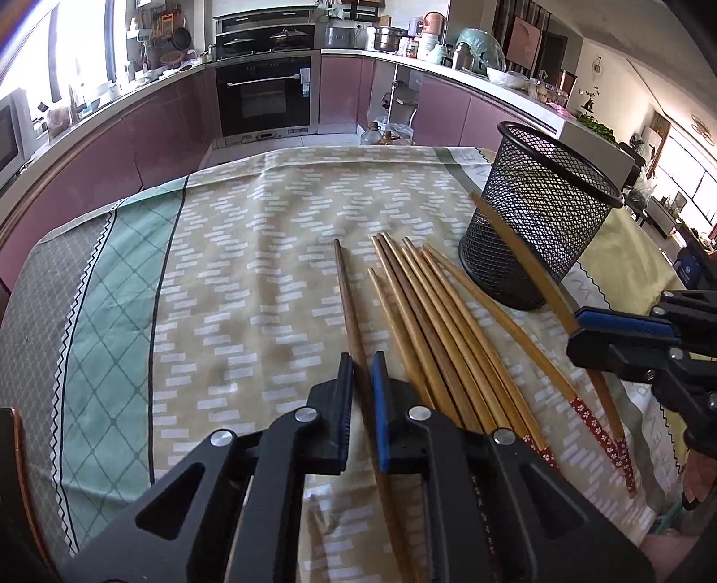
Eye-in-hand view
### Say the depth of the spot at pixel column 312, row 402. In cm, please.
9.2 cm

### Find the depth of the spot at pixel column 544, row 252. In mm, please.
130 mm

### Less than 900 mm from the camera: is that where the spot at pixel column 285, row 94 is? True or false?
false

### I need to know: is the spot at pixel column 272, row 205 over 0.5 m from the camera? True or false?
false

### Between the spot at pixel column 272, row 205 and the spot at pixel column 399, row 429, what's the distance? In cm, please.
18.5 cm

